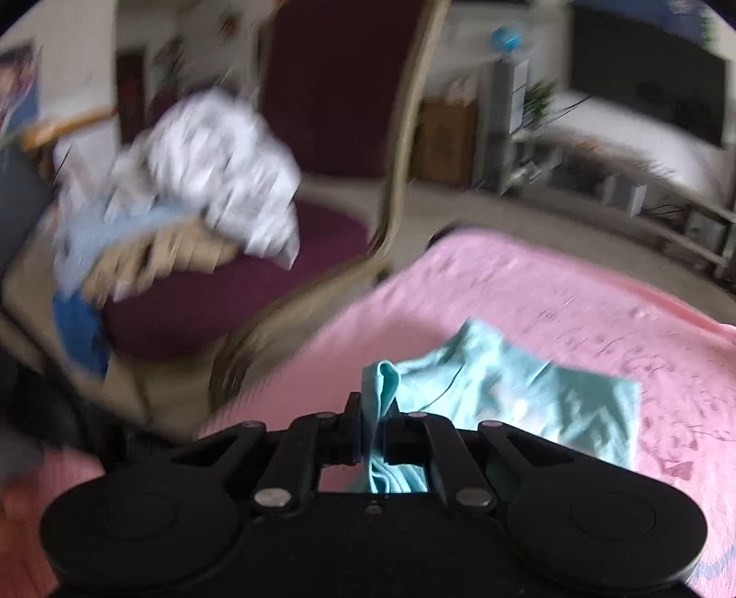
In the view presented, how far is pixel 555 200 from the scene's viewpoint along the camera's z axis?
1.944 m

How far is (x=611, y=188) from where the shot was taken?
161.3cm

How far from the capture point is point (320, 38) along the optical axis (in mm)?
454

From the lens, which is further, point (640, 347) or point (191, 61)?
point (191, 61)

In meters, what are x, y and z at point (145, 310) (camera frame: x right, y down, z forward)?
(-0.219, -0.008, 0.275)

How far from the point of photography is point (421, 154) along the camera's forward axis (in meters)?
2.128

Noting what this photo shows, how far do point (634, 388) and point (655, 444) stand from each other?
65 millimetres

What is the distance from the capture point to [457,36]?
5.859 feet

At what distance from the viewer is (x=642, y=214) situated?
5.279ft

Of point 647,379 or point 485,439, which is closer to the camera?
point 485,439

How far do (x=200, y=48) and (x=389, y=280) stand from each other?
4677 mm

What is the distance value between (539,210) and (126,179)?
2.204 meters

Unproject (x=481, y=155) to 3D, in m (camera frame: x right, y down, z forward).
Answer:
(0.723, -1.096, 2.045)

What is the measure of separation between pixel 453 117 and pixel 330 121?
5.823ft

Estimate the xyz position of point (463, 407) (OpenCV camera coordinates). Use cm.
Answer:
(6.9, 6.9, 25.3)

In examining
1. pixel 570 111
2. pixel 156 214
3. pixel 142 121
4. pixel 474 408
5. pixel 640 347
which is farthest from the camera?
pixel 142 121

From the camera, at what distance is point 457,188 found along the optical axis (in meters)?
2.127

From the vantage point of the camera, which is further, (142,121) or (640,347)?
(142,121)

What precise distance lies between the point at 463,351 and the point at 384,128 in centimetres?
36.1

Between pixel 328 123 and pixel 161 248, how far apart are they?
0.364 m

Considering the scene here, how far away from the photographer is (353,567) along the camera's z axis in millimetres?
40

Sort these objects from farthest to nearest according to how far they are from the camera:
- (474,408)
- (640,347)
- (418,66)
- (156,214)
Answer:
(418,66) > (640,347) > (156,214) > (474,408)

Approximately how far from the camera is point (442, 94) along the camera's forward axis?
1.906m
